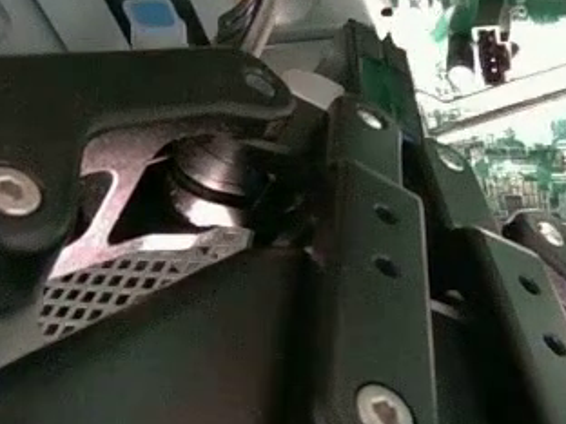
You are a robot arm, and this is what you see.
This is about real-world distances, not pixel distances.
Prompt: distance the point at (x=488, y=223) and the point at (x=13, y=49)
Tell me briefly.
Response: Straight line: 14.8 centimetres.

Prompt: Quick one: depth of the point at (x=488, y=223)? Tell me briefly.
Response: Somewhere near 12.3 centimetres.

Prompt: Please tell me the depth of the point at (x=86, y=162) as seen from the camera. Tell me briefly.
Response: 9.6 centimetres from the camera.

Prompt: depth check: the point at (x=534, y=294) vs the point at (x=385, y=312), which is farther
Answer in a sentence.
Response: It would be the point at (x=534, y=294).

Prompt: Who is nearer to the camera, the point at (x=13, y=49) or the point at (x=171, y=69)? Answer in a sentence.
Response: Pretty sure it's the point at (x=171, y=69).

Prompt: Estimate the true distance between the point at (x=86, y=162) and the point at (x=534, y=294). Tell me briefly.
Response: Somewhere around 6.5 centimetres.

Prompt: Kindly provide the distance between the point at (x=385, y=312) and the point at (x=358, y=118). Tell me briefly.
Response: Roughly 5.3 centimetres.

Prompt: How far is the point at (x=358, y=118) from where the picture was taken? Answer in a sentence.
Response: It's roughly 12.7 centimetres from the lens.

